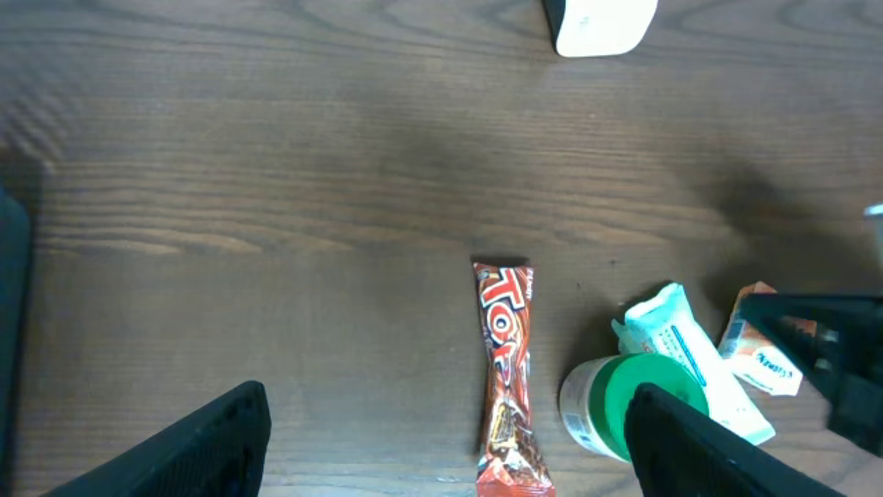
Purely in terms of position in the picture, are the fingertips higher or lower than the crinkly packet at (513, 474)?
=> higher
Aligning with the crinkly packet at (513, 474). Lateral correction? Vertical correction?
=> 0.045m right; 0.188m down
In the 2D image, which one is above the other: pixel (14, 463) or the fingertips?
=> the fingertips
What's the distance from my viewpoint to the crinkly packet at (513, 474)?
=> ~0.292m
